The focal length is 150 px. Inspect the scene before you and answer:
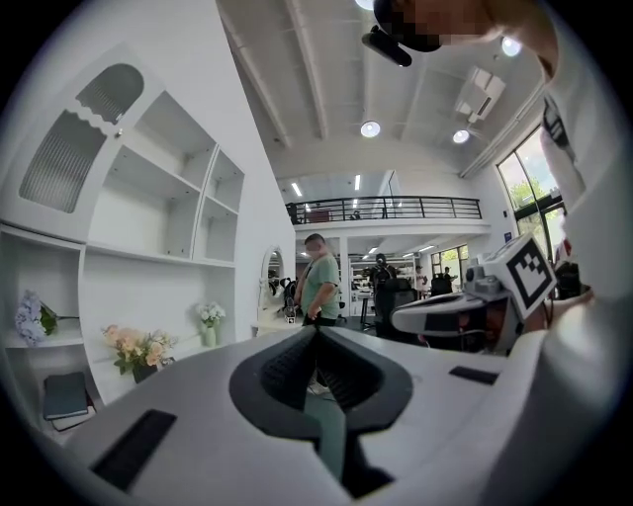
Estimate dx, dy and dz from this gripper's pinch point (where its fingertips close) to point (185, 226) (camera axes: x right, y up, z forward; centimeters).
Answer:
(-60.2, 17.4, 44.0)

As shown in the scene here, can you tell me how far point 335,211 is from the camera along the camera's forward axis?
15.740 ft

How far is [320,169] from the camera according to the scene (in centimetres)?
476.8

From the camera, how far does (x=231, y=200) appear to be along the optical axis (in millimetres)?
877

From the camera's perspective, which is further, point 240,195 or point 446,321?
point 240,195

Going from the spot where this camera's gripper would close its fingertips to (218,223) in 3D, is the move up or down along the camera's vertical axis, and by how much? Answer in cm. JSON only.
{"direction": "up", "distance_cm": 24.6}

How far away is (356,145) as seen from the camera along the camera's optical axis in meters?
4.472

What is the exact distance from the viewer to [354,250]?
559.9cm

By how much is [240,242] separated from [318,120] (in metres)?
4.939

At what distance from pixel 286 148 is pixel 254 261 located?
17.160 feet

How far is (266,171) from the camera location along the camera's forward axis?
5.617 feet

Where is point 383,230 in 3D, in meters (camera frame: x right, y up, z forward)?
(2.068, 0.687, 4.316)

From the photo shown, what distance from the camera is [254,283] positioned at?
4.701 ft

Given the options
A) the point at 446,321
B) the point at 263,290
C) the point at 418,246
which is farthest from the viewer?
the point at 418,246

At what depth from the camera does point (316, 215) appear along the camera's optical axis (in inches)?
188.33

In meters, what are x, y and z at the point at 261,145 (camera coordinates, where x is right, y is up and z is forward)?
(-0.661, 1.317, 1.537)

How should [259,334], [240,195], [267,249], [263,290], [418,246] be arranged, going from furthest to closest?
[418,246], [267,249], [263,290], [259,334], [240,195]

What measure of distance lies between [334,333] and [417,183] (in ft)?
20.768

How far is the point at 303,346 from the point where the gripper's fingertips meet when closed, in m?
0.030

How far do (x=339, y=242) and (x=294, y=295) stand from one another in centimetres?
298.8

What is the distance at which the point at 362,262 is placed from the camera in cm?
525.2

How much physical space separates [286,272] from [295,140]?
504.5 centimetres

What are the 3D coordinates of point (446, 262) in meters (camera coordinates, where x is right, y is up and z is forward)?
(6.042, -0.429, 5.602)

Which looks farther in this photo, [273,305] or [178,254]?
[273,305]

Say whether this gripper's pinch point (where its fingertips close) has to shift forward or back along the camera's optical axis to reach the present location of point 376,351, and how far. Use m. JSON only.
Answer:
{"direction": "back", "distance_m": 0.047}

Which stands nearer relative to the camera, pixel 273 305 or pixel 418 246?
pixel 273 305

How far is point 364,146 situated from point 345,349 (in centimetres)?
603.2
